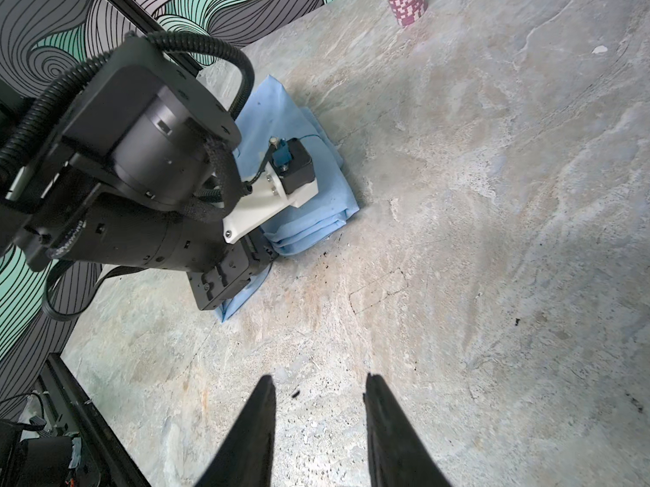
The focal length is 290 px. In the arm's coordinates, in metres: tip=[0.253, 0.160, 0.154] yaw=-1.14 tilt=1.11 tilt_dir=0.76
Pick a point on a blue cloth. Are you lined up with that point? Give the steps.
Blue cloth: pixel (322, 212)
Where the gripper would land if lowered straight down: (432, 402)
Offset right in the picture: about -0.068 m
Offset up in the picture: about 0.157 m
Picture right, in the arm's axes = (cos(yaw), sin(yaw)) = (cos(-1.14), sin(-1.14)) = (0.418, -0.909)
Picture up, in the arm's axes = (-sin(yaw), cos(yaw)) = (0.909, 0.418)
Move = offset right * picture right + offset up * picture up = -0.068 * (0.418, -0.909) + 0.157 * (0.909, 0.418) = (0.114, 0.127) m
Target = tip + move = (0.253, 0.160) + (0.114, 0.127) = (0.367, 0.287) m
Length of the move = sqrt(0.114^2 + 0.127^2) = 0.171 m
Lined up (within 0.02 m)? 0.171 >= 0.02, so no
